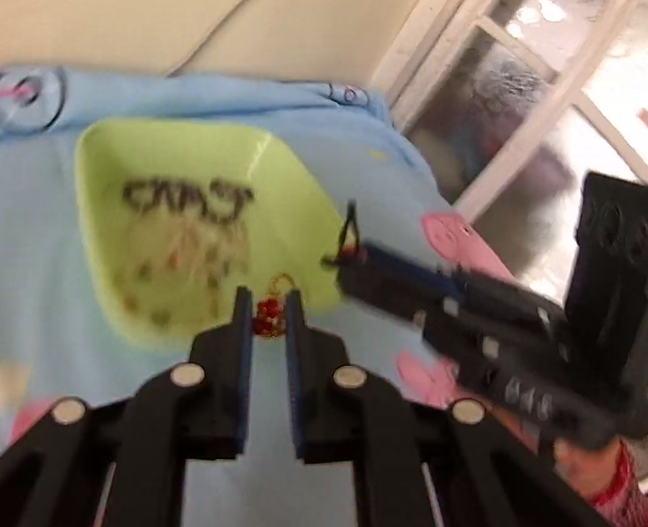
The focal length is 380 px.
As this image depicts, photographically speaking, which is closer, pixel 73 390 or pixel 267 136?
pixel 73 390

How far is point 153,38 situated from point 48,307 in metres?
0.27

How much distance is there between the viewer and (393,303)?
0.16m

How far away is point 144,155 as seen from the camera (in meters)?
0.26

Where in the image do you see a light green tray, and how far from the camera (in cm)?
(161,143), 26.4 cm

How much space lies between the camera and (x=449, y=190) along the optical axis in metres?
0.68

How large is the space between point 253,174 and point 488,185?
41.5cm

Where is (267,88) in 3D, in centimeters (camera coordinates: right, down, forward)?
(-6.3, -20.4, 41.3)

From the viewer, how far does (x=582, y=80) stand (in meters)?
0.42

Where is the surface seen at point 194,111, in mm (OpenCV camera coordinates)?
(-128, -152, 349)

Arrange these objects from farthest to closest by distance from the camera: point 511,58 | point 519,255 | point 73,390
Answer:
point 519,255
point 511,58
point 73,390

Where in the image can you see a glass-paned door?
[572, 67]

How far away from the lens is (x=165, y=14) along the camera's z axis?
0.909 ft

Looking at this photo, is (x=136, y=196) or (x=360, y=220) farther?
(x=360, y=220)

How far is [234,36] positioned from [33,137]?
0.24m

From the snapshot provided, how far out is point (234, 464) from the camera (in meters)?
0.19

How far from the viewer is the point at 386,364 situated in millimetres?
294

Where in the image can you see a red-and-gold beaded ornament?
(271,313)

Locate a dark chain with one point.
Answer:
(186, 195)

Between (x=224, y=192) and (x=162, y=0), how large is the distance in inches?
7.48

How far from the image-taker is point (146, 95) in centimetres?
29.8
